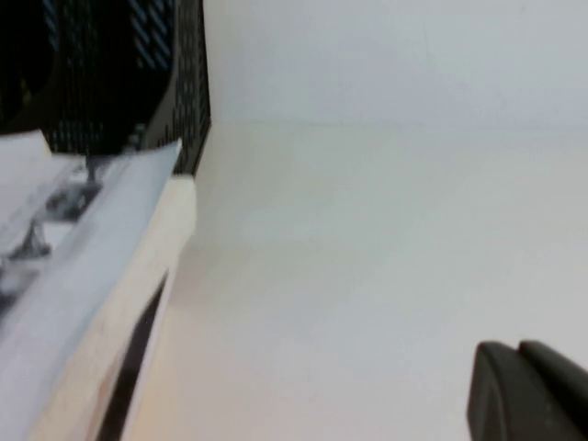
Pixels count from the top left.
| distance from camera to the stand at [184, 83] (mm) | 452 |
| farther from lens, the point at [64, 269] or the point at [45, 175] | point at [45, 175] |
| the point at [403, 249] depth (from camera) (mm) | 436 |
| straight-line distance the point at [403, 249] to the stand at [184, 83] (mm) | 221 |
